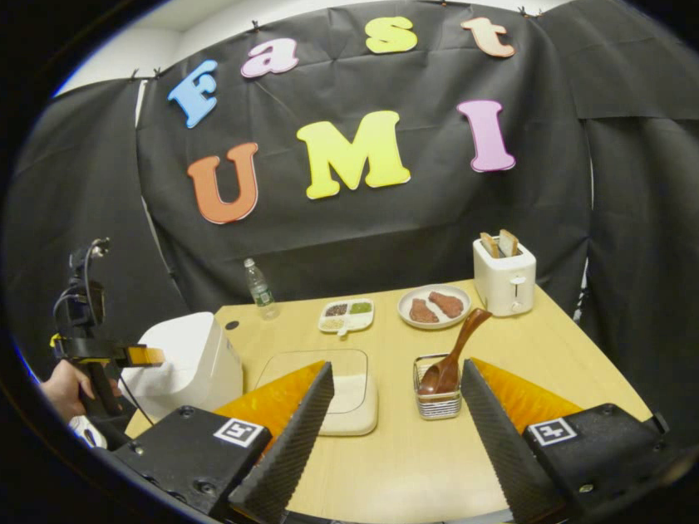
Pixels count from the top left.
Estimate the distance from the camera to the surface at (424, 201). ~0.848 meters
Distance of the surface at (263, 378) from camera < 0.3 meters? No
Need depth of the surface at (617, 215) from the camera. ~0.573 meters
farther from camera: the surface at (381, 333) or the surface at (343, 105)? The surface at (343, 105)
